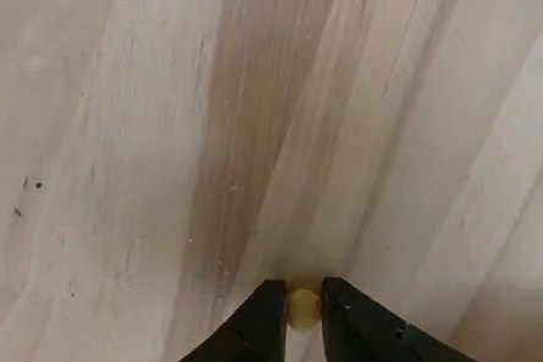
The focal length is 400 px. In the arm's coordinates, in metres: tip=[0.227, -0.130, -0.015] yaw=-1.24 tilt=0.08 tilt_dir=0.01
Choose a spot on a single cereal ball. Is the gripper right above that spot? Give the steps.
Single cereal ball: at (303, 309)
Where the gripper would land: (306, 287)
Offset right in the picture: about -0.002 m
Offset up in the picture: about -0.003 m
Picture right, in the arm's axes = (cos(yaw), sin(yaw)) = (cos(-1.24), sin(-1.24)) = (0.325, -0.946)
Picture up, in the arm's axes = (-sin(yaw), cos(yaw)) = (0.946, 0.325)
Move = offset right * picture right + offset up * picture up = -0.002 * (0.325, -0.946) + (-0.003) * (0.946, 0.325) = (-0.003, 0.001) m
Goal = tip + move = (0.227, -0.130) + (-0.003, 0.001) = (0.224, -0.129) m
Distance to move = sqrt((-0.003)^2 + 0.001^2) = 0.003 m
Lined up (within 0.02 m)? 0.003 < 0.02, so yes
